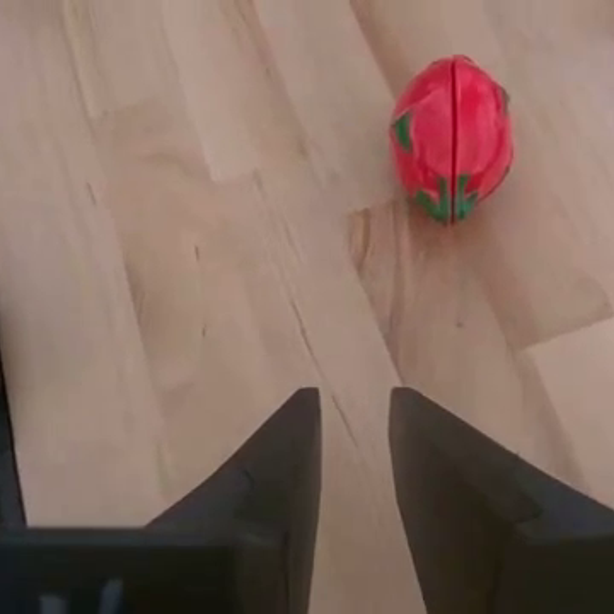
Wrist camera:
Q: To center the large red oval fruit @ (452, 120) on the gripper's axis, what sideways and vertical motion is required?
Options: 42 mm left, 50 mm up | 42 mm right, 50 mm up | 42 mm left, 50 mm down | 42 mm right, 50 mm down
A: 42 mm right, 50 mm up
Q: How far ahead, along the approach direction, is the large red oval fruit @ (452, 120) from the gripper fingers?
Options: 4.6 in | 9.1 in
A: 4.6 in
